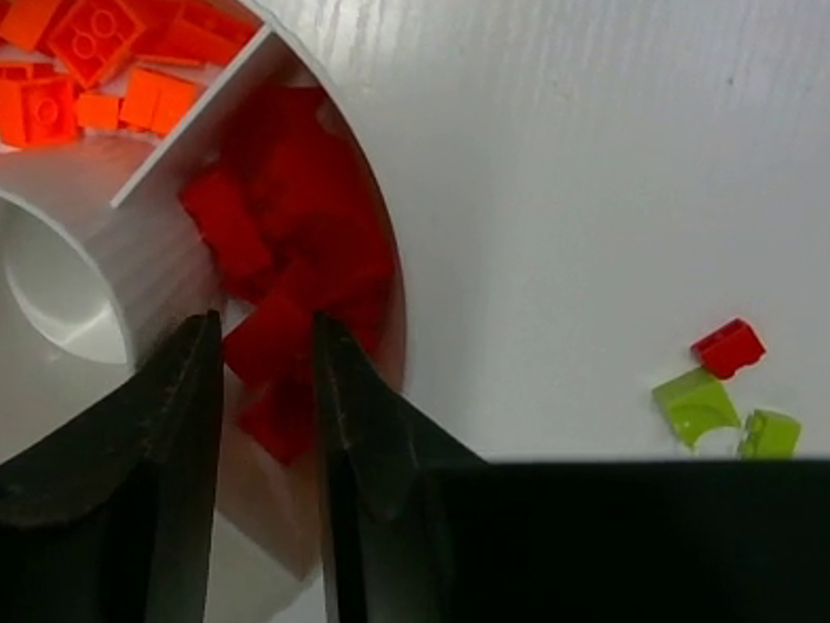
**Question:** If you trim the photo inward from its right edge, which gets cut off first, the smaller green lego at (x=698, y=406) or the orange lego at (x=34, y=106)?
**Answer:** The smaller green lego.

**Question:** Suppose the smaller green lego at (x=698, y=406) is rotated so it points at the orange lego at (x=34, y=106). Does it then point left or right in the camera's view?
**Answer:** Left.

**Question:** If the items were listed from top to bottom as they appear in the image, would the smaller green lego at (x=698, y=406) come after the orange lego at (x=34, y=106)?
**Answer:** Yes.

